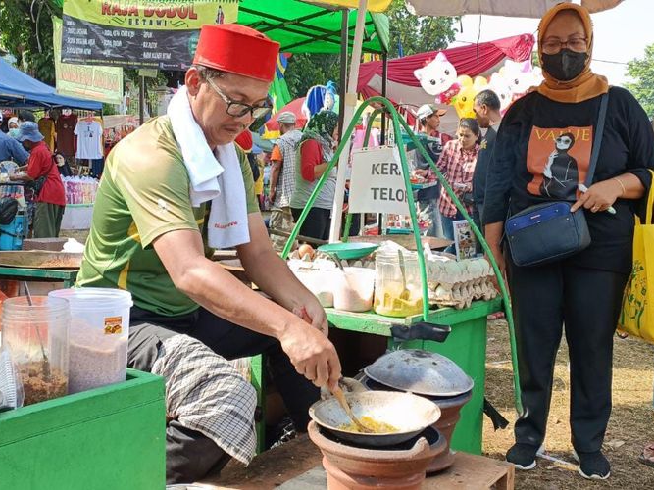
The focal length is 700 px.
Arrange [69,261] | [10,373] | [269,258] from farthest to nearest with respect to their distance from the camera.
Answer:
[69,261]
[269,258]
[10,373]

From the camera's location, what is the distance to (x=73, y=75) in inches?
399

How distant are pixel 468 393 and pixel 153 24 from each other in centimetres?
533

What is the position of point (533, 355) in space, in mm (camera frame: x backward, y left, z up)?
(-3114, -926, -494)

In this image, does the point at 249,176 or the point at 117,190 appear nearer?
the point at 117,190

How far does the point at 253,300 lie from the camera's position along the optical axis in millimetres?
1757

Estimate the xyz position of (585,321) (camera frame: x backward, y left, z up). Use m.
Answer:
(-3.01, -1.12, -0.33)

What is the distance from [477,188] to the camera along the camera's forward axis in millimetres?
5876

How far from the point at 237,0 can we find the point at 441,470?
483 cm

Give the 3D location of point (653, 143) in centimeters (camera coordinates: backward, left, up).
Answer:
(-292, -138, 43)

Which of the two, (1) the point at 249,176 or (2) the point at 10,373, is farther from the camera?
(1) the point at 249,176

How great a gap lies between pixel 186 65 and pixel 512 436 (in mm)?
4453

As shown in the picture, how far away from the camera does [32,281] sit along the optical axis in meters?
3.00

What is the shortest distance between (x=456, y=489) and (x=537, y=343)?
1226mm

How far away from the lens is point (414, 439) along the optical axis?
1.78 metres

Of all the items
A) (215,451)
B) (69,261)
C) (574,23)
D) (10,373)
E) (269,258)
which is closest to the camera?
(10,373)

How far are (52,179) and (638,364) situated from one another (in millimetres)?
7184

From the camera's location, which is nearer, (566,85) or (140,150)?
(140,150)

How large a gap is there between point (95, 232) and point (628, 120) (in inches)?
84.9

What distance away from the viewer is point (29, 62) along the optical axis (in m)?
16.4

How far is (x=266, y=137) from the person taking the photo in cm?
1821

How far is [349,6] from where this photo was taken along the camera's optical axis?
410cm

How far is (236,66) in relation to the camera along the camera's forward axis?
2.05 m
